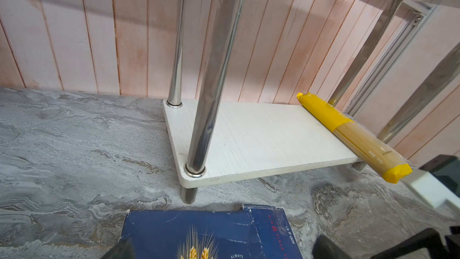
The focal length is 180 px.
Operator: I want to know how far the Barilla box at x=207, y=256 is from the camera.
(A) 0.327 meters (B) 0.171 meters
Robot: B
Operator: What left/right and up/down correction puts the Barilla box at x=207, y=256 dead ahead of the jaws?
(A) left: 0.015 meters, up: 0.078 meters (B) left: 0.015 meters, down: 0.078 meters
Robot: B
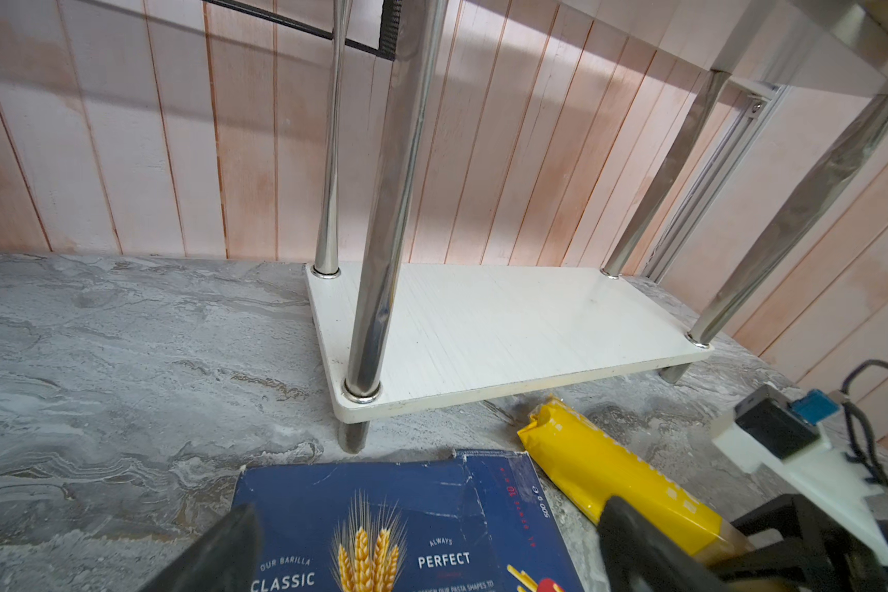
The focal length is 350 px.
Operator: I want to know how far the Barilla box at x=423, y=539 is from the camera.
(A) 0.688 meters (B) 0.095 meters (C) 0.356 meters (D) 0.184 meters
Robot: D
Operator: What left/right and up/down correction puts the Barilla box at x=423, y=539 dead ahead of the jaws?
(A) left: 0.004 meters, down: 0.093 meters (B) left: 0.004 meters, up: 0.093 meters
Robot: A
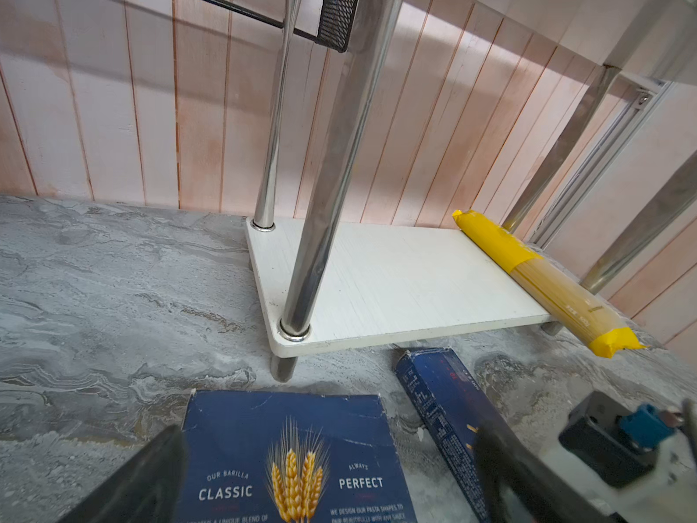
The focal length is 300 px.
Operator: I want to know how far the Barilla box at x=292, y=457 is from the camera.
(A) 0.374 meters (B) 0.178 meters
Robot: B
Operator: What left/right and up/down correction puts the Barilla box at x=292, y=457 dead ahead of the jaws?
(A) right: 0.023 meters, up: 0.088 meters (B) left: 0.023 meters, down: 0.088 meters (C) left: 0.023 meters, up: 0.088 meters (D) right: 0.023 meters, down: 0.088 meters
Robot: B
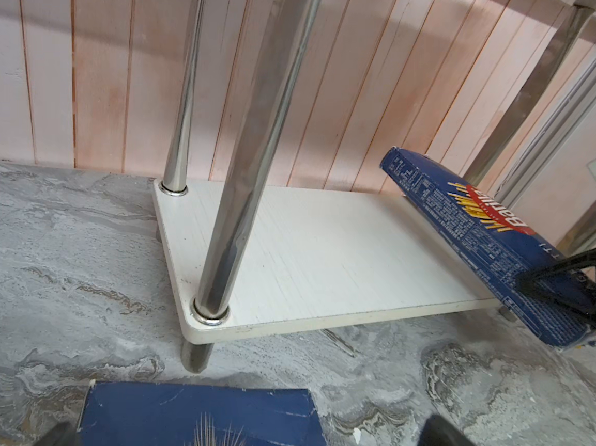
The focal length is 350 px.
Operator: I want to know how far the Barilla box at x=501, y=248 is from the camera.
(A) 0.066 meters (B) 0.114 meters (C) 0.340 meters (D) 0.197 meters
Robot: C
